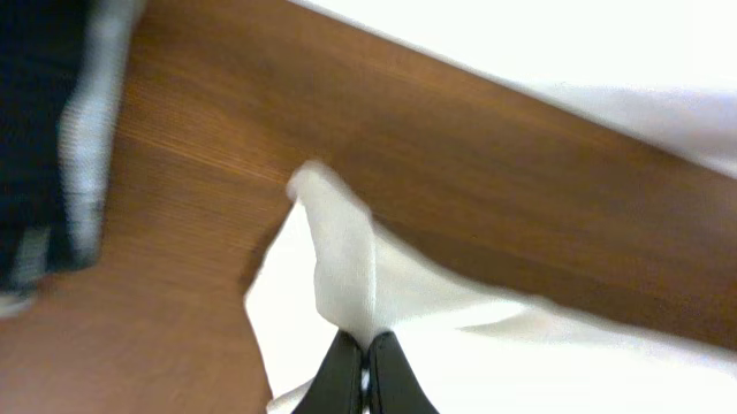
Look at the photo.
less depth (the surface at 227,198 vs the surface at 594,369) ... surface at 227,198
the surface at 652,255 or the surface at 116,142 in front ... surface at 116,142
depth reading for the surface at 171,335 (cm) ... 27.0
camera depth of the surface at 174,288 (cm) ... 27.4
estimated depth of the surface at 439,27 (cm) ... 29.5
